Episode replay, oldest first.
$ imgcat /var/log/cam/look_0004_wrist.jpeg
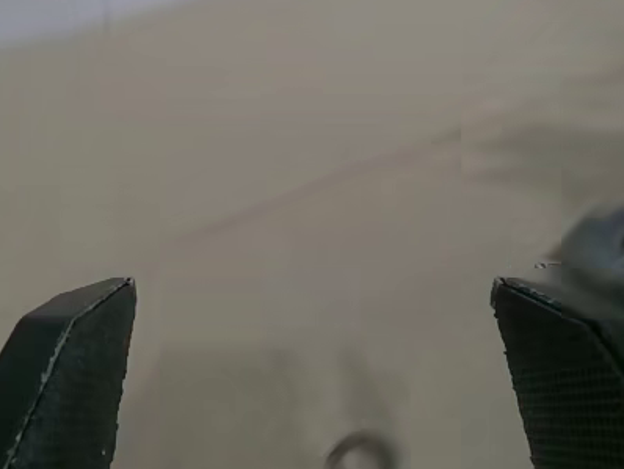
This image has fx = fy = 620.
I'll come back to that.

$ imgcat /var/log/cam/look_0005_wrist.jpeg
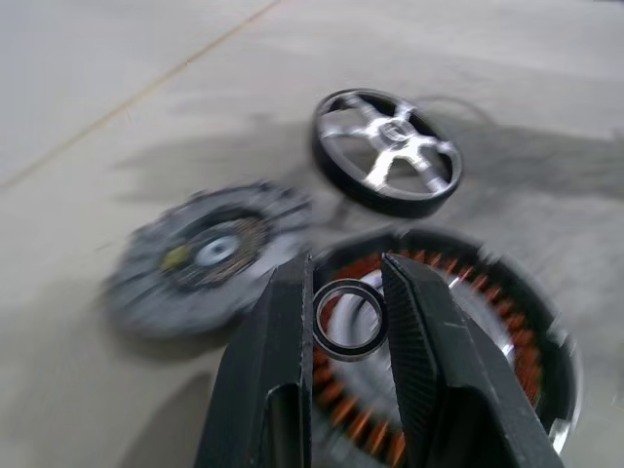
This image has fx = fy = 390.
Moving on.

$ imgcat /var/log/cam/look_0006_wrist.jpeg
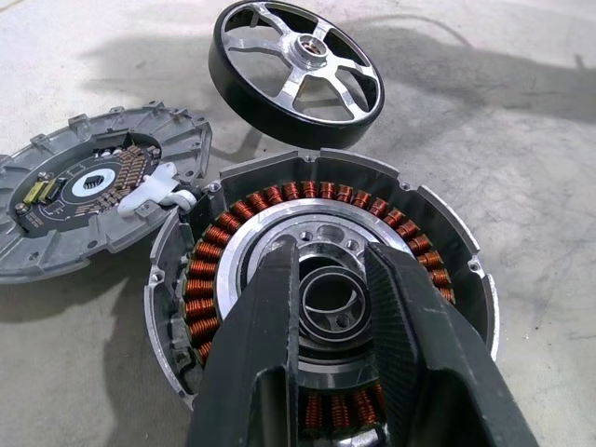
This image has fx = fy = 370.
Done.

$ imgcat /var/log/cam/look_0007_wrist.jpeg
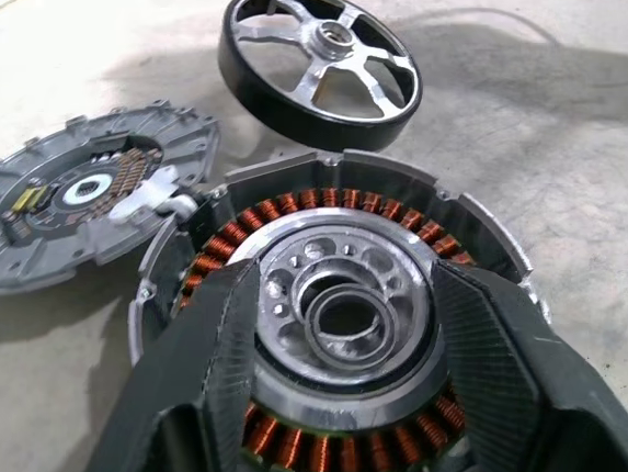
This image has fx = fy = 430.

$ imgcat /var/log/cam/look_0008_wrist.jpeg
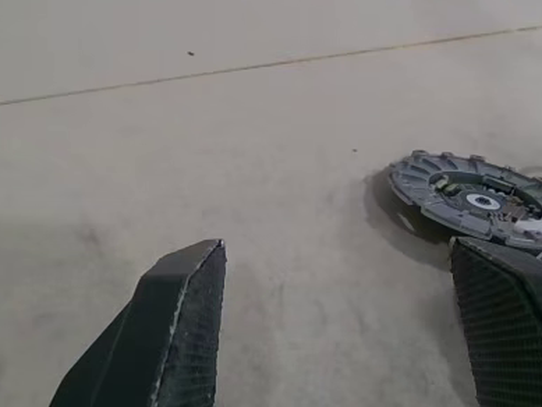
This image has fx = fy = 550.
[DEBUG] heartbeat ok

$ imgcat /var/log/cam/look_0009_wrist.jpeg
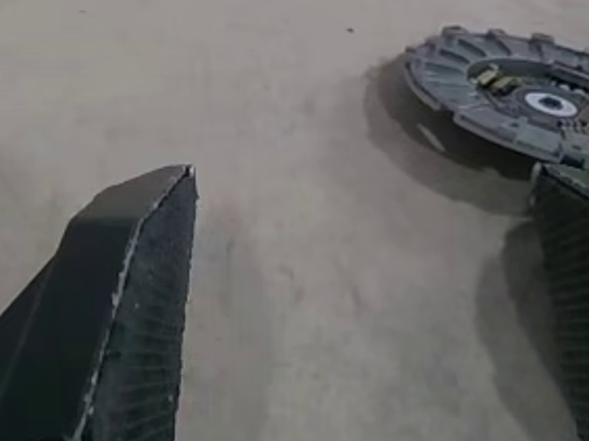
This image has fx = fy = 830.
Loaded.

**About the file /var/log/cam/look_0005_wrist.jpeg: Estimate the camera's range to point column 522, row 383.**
11.9 centimeters

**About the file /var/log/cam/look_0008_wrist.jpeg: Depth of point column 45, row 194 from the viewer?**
20.2 centimeters

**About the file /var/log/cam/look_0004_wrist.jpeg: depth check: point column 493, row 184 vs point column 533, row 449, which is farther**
point column 493, row 184

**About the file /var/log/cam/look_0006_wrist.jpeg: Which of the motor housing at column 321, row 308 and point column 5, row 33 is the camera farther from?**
point column 5, row 33

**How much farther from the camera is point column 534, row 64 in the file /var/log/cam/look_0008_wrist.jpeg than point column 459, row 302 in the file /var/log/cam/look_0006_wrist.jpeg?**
30.1 centimeters

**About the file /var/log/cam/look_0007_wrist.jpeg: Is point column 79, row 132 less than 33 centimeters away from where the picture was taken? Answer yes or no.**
yes

